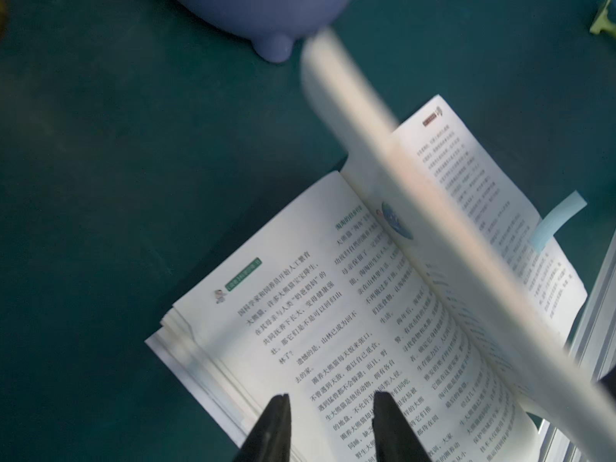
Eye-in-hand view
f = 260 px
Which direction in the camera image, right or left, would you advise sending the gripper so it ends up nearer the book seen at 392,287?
Right.
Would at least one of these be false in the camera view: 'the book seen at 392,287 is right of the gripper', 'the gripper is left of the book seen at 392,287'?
No.
